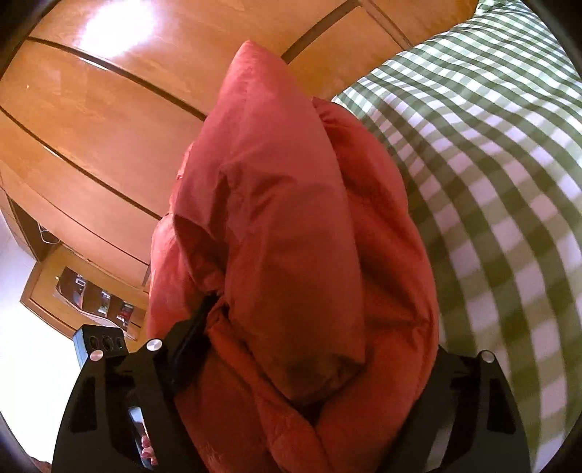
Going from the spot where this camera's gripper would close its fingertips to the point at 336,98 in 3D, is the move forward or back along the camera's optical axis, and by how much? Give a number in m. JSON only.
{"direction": "forward", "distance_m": 0.180}

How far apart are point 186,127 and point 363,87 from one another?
14.76 inches

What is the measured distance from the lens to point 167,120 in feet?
1.283

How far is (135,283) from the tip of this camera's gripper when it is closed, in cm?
128.5

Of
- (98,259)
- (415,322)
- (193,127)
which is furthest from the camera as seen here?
(98,259)

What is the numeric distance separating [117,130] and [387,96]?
60.0 cm

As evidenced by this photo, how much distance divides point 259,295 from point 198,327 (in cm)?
3.9

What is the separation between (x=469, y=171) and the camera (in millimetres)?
104

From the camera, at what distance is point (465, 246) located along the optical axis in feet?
0.308

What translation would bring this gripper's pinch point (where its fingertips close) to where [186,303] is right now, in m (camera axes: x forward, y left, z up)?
(-0.030, 0.052, 0.007)

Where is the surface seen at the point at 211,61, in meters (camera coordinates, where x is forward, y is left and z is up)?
(0.287, 0.142, 0.331)

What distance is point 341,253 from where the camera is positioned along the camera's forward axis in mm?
65

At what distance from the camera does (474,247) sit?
0.089m

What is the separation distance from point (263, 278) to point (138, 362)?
6.1 centimetres

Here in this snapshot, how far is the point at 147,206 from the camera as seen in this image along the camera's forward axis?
60.9 centimetres

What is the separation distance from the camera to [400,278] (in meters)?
0.067

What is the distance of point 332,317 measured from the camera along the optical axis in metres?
0.062

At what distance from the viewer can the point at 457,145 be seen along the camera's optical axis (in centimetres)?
11.9

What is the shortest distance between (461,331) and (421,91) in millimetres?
238

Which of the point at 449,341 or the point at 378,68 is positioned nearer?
the point at 449,341

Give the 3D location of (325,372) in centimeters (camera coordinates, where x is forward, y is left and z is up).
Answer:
(6.1, -1.1, -4.0)

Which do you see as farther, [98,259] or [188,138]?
[98,259]

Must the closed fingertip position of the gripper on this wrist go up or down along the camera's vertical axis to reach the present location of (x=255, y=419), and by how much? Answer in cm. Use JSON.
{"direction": "down", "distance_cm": 2.3}

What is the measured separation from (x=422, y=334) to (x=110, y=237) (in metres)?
1.065

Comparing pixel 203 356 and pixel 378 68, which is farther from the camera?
pixel 378 68

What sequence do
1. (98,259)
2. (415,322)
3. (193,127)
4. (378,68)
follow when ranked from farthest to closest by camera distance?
(98,259) → (193,127) → (378,68) → (415,322)

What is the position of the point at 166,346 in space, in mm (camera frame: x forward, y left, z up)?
(74, 50, -42)
